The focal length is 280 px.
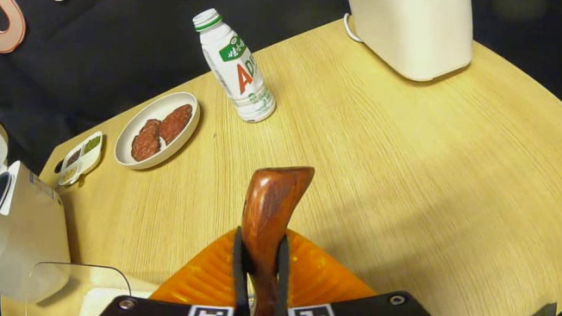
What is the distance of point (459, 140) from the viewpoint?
0.860 ft

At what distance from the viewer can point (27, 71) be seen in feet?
1.82

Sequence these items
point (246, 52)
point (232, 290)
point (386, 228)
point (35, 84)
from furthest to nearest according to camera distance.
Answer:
point (35, 84) > point (246, 52) > point (386, 228) > point (232, 290)

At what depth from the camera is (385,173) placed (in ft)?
0.92

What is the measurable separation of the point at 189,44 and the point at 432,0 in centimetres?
55.5

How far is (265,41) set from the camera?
1.990 feet

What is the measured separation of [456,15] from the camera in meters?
0.23

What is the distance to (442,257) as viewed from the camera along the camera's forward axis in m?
0.20

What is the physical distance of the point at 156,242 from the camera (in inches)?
13.14

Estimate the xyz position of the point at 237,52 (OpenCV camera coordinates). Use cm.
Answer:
(-5.6, -15.3, 32.9)

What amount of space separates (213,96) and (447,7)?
458mm

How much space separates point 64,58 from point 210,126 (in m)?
0.55

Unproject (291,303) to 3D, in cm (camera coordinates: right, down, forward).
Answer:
(0.5, 6.1, 8.7)

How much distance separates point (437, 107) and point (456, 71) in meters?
0.09

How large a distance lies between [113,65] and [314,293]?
76.3 centimetres

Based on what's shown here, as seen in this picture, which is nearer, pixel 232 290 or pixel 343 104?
pixel 232 290

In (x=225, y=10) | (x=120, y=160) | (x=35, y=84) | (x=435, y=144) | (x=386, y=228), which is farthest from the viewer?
(x=35, y=84)

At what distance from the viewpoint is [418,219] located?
9.21 inches

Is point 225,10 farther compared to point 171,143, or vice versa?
point 225,10

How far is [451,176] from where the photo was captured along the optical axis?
0.802 feet

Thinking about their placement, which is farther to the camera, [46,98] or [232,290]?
[46,98]

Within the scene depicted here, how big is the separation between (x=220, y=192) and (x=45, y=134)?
1220 mm

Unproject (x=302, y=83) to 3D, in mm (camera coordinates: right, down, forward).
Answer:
(37, -139, 443)
